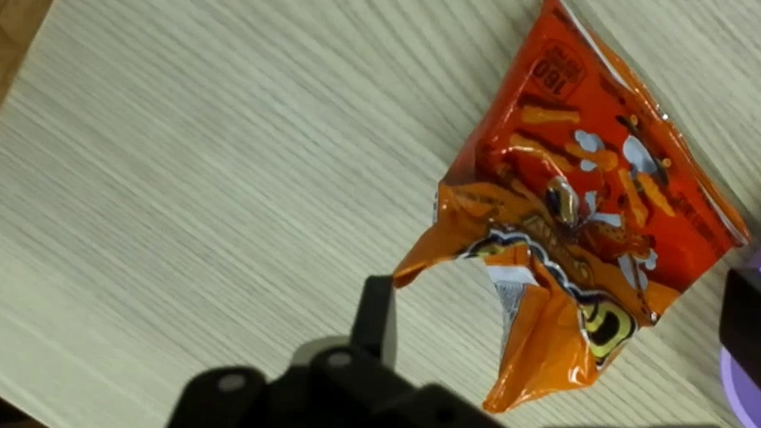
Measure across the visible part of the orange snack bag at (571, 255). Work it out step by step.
Actual span ≈ 8.3 cm
Edges: (467, 141), (639, 330)
Apparent span = √((639 − 467)² + (330 − 141)²) = 256 px
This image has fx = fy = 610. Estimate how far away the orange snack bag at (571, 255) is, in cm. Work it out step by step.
Depth = focal length × actual span ÷ apparent span = 610 × 8.3 ÷ 256 = 19.8 cm
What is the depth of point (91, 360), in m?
0.303
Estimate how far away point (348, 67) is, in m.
0.231
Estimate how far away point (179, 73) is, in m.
0.238
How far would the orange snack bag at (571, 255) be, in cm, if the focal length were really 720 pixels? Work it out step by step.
Depth = focal length × actual span ÷ apparent span = 720 × 8.3 ÷ 256 = 23.3 cm
